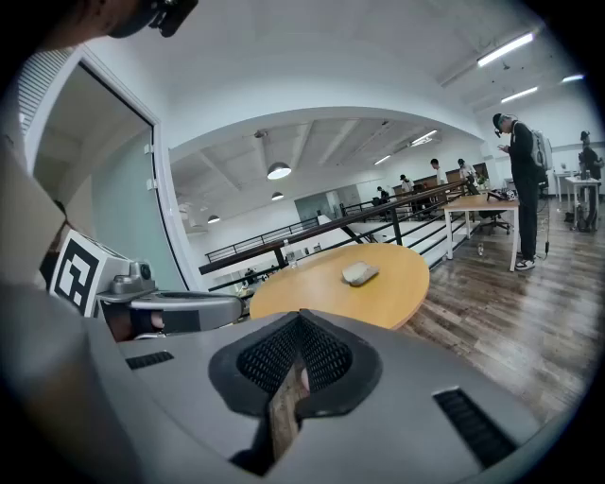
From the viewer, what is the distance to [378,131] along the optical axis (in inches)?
159.29

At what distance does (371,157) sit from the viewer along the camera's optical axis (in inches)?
254.59

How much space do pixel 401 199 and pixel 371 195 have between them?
6.70 meters

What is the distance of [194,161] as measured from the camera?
2.91 meters

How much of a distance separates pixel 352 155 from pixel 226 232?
6.81 meters

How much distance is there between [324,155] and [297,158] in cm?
139.6

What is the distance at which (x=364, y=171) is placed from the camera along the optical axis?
6942 mm

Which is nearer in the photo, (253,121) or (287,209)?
(253,121)

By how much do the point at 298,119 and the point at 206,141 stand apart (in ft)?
3.15

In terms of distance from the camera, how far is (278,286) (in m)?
0.86

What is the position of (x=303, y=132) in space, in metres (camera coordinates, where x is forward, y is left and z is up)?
(3.676, -0.057, 3.112)

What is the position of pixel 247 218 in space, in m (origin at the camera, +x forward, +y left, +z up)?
(6.334, 2.536, 0.875)

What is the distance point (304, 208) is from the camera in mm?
6798

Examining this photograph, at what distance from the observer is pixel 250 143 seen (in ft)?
11.07

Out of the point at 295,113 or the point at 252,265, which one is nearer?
the point at 295,113

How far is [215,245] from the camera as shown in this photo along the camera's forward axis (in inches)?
244.55

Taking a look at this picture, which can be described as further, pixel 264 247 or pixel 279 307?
pixel 264 247

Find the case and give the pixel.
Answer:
[359,273]
